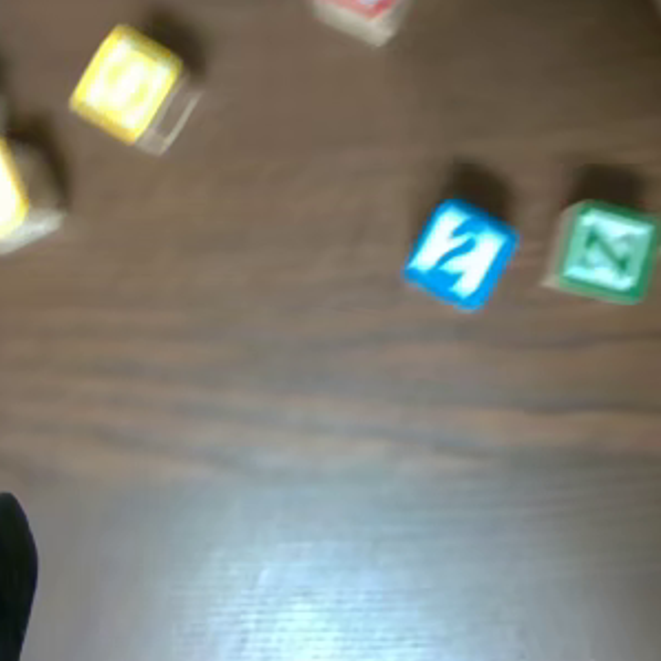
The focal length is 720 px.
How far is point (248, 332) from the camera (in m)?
0.288
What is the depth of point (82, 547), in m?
0.293
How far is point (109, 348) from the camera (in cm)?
29.1
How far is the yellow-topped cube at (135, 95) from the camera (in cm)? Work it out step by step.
Actual span ≈ 3.6 cm
Endpoints: (113, 133), (164, 48)
Apparent span = √((164 - 113)² + (133 - 48)²) = 99 px
Distance = focal length × actual span / apparent span = 720 × 3.6 / 99 = 26.2 cm
